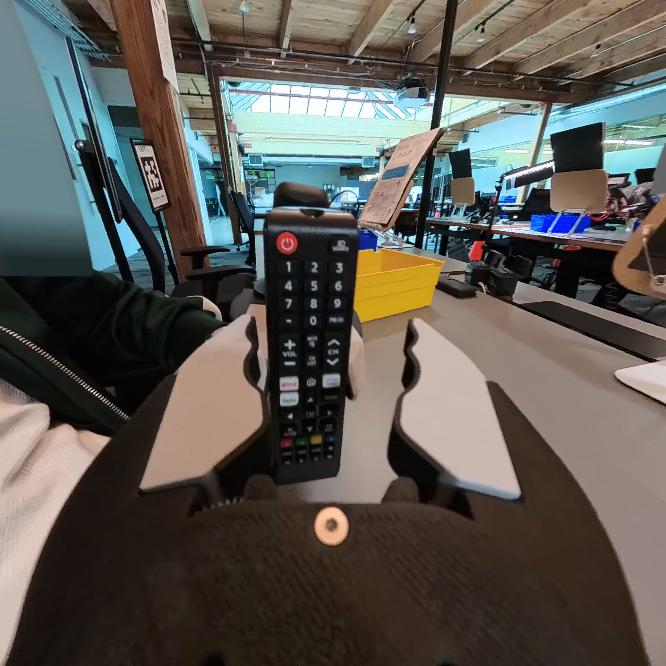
Operator: What's the z-distance of the surface at [76, 616] from the camera?
Robot: I'd estimate 0.04 m.
Operator: Of the two, the surface at [558, 279] and the surface at [518, 3], which one is farther back?
Robot: The more distant is the surface at [518, 3].
Operator: From where this photo was taken, how far away is the surface at [384, 221]?
Robot: 1.26 m.
Operator: How far off is the surface at [554, 42] from whoever took this picture?
Robot: 4.84 m or so.
Operator: Give me the depth of the surface at [275, 219].
Robot: I'd estimate 0.12 m.
Operator: depth from camera for the surface at [202, 32]
Robot: Somewhere near 4.06 m.
